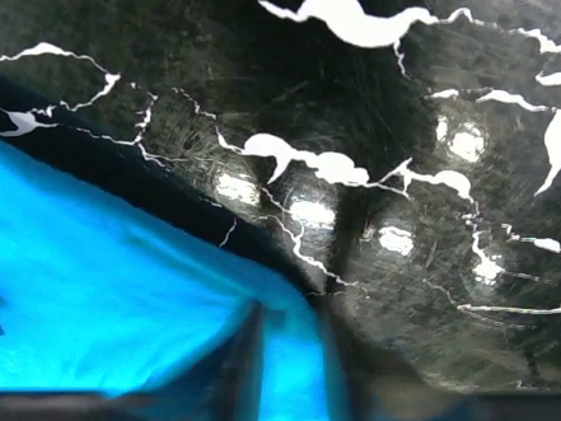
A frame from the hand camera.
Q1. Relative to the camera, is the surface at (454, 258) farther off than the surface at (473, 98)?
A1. yes

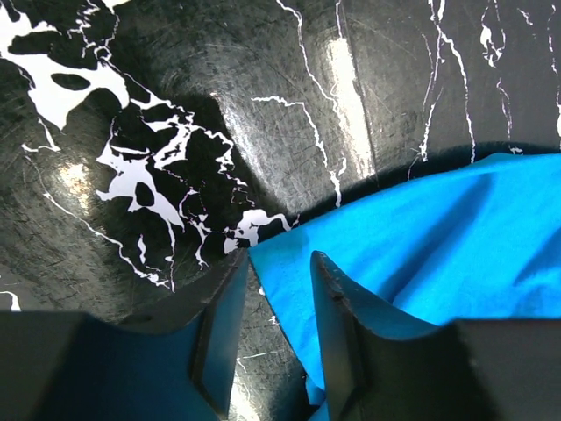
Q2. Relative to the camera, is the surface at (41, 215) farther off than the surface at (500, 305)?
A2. no

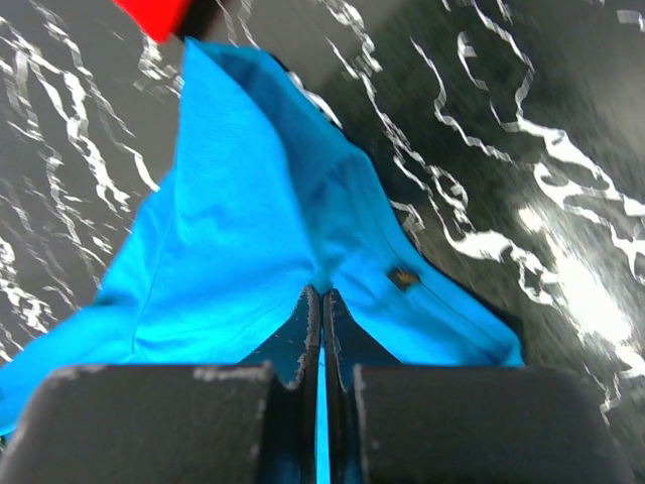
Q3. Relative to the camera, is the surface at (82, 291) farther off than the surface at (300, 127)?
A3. yes

